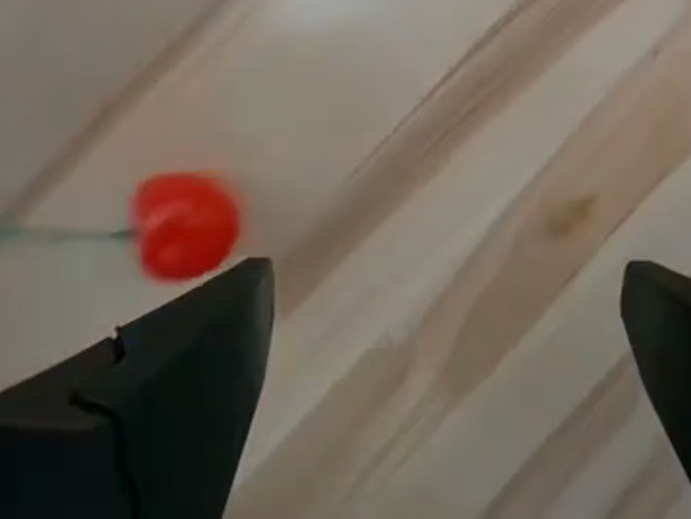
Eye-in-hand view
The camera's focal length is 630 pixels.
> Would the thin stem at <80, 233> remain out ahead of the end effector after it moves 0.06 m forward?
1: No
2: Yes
1
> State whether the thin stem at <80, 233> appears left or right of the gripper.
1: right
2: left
2
